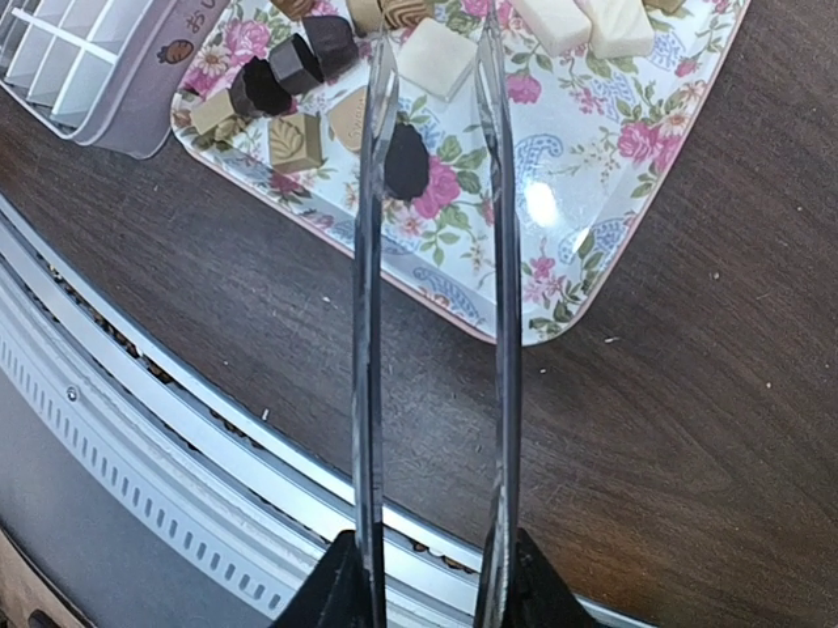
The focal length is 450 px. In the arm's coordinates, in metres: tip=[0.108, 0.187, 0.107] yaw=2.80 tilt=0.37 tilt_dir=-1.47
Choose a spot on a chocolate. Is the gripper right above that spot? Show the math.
Chocolate: at (330, 38)
Spot straight below the gripper: (470, 416)
Error right in the image ≈ -0.050 m
Error up in the image ≈ 0.161 m
Image right, in the arm's axes = (cos(yaw), sin(yaw)) = (cos(2.80), sin(2.80)) = (-0.942, 0.335)
Image up, in the arm's axes = (-sin(yaw), cos(yaw)) = (-0.335, -0.942)
Move = error right × image right + error up × image up = -0.050 × (-0.942, 0.335) + 0.161 × (-0.335, -0.942) = (-0.007, -0.168) m
Goal = tip + move = (0.108, 0.187) + (-0.007, -0.168) = (0.101, 0.019) m
Distance to move = √((-0.007)² + (-0.168)²) = 0.168 m
Lined up (within 0.02 m)? 0.168 ≥ 0.02, so no
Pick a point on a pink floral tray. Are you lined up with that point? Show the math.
Pink floral tray: at (600, 127)
Spot straight below the gripper: (470, 416)
Error right in the image ≈ 0.057 m
Error up in the image ≈ 0.123 m
Image right, in the arm's axes = (cos(yaw), sin(yaw)) = (cos(2.80), sin(2.80)) = (-0.942, 0.335)
Image up, in the arm's axes = (-sin(yaw), cos(yaw)) = (-0.335, -0.942)
Move = error right × image right + error up × image up = 0.057 × (-0.942, 0.335) + 0.123 × (-0.335, -0.942) = (-0.095, -0.097) m
Goal = tip + move = (0.108, 0.187) + (-0.095, -0.097) = (0.013, 0.090) m
Distance to move = √((-0.095)² + (-0.097)²) = 0.136 m
Lined up (within 0.02 m)? 0.136 ≥ 0.02, so no
